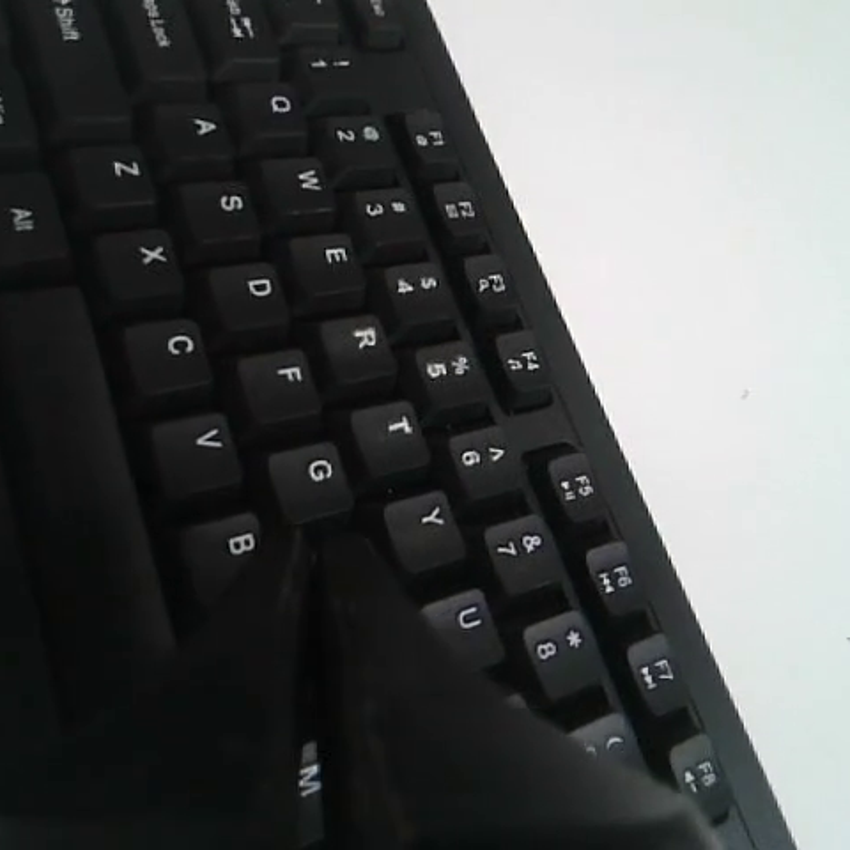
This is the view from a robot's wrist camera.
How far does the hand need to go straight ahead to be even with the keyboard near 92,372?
about 1.6 in
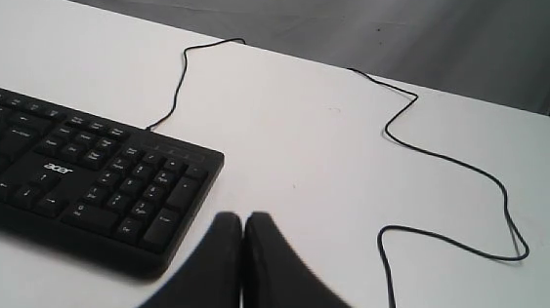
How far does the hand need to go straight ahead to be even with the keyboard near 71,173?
about 9.5 in
